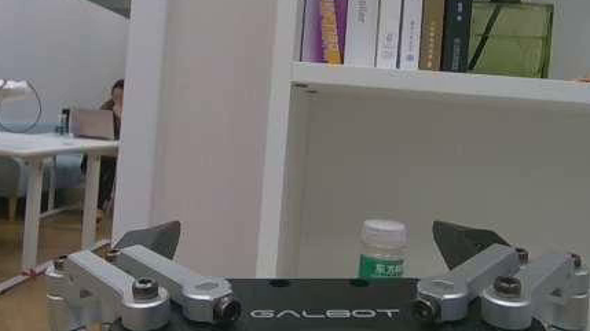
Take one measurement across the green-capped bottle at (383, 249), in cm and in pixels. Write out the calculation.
Physical size ≈ 3.8 cm
Opposite edges: (362, 249), (405, 249)
Apparent size = 405 − 362 = 43 px
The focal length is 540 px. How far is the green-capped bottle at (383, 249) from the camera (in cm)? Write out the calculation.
Distance from the camera = focal length × physical size ÷ apparent size = 540 × 3.8 ÷ 43 = 47.7 cm
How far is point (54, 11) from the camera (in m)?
5.075
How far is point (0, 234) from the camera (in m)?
3.642
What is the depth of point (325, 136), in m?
0.713
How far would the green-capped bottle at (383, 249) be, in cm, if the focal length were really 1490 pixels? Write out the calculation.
Distance from the camera = focal length × physical size ÷ apparent size = 1490 × 3.8 ÷ 43 = 131.7 cm
